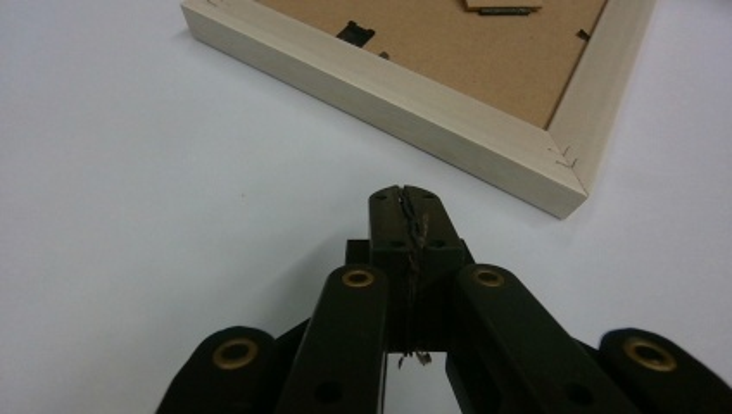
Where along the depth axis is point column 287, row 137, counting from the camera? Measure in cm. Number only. 16.9
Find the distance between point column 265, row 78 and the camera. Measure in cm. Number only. 18.7
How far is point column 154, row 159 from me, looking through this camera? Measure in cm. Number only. 15.9
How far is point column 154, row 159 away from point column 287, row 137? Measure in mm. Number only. 57
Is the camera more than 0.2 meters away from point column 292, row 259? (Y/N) N
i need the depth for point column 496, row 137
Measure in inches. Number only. 6.0
